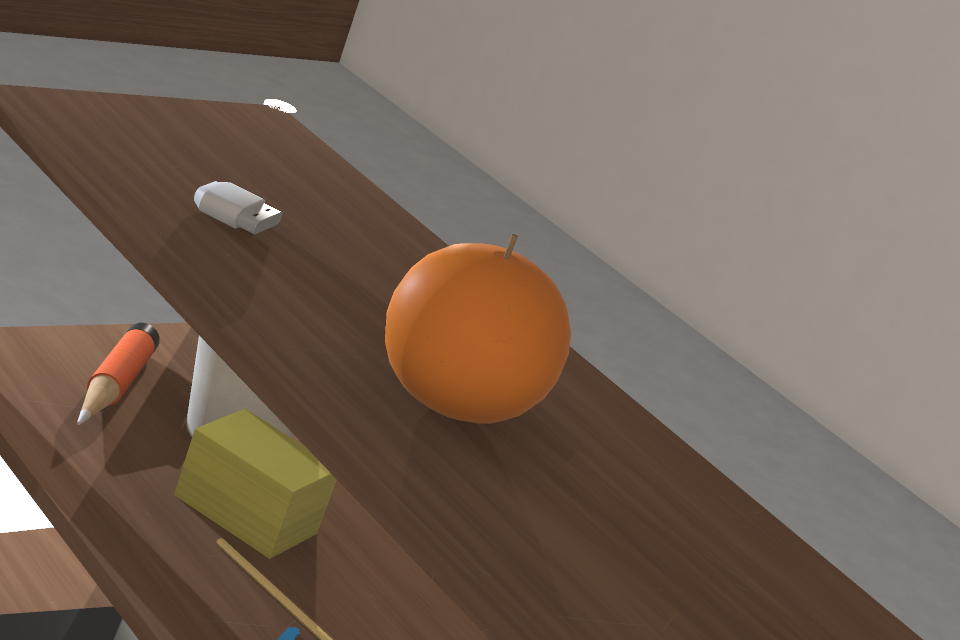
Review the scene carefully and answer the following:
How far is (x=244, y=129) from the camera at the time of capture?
0.940m

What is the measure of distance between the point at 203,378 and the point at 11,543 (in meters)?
0.208

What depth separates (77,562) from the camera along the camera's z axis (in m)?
1.034

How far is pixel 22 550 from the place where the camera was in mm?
1026

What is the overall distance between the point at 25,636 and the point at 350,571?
206 mm

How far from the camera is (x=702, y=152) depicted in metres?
4.147

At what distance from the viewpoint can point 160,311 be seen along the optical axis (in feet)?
10.876

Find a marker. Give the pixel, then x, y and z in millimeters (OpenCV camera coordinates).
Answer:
[119,369], at (-189, 26, 921)

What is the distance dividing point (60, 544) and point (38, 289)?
2262 millimetres

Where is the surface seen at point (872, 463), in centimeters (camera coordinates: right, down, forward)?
(85.2, 31.2, 382.3)

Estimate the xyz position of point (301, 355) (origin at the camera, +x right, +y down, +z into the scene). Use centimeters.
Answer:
(-7.3, 1.5, 72.4)

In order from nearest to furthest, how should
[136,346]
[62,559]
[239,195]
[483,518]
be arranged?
[483,518]
[239,195]
[136,346]
[62,559]

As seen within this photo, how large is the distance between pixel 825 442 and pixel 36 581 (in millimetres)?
3010

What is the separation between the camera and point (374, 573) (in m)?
0.864

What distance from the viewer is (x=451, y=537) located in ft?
2.083

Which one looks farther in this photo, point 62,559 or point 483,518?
point 62,559

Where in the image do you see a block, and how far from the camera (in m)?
[255, 482], 0.839 m

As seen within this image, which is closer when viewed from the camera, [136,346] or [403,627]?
[403,627]

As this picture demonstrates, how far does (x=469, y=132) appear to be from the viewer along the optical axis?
4727 millimetres
